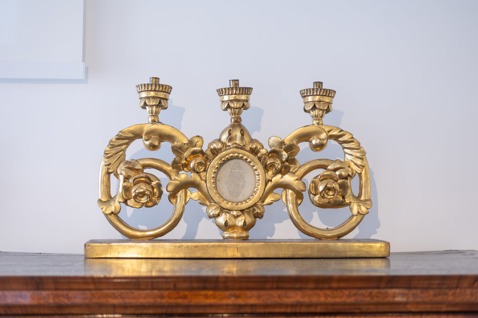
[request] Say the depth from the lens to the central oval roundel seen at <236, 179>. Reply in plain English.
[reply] About 106.6 centimeters.
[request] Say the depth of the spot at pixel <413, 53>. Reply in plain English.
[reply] About 126.5 centimeters.
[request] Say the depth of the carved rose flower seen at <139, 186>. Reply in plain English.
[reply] About 104.8 centimeters.
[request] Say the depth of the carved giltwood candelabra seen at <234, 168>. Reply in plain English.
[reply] About 106.6 centimeters.
